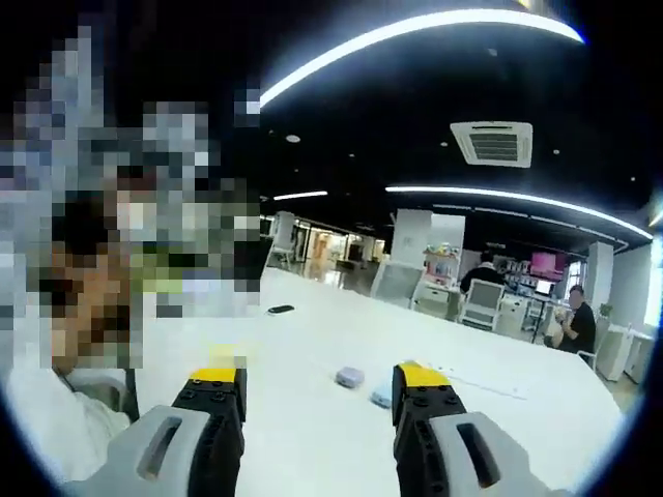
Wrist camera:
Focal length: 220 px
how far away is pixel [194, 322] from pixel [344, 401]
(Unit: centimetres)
42.7 centimeters
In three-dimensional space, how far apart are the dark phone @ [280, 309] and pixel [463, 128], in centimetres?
234.8 centimeters
